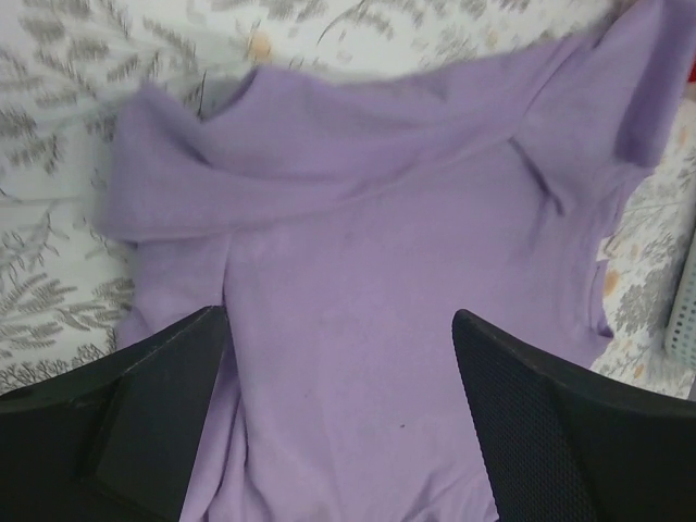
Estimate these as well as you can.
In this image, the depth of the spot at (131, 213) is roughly 18.2 centimeters.
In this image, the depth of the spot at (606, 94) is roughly 37.0 centimeters.
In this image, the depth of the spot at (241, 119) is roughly 18.2 centimeters.
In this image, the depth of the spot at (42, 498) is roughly 6.4 centimeters.
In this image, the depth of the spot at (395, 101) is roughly 25.9 centimeters.
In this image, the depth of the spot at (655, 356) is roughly 57.3 centimeters.
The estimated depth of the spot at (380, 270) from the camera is 30.0 centimeters.
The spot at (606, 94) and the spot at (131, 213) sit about 39.6 centimeters from each other.
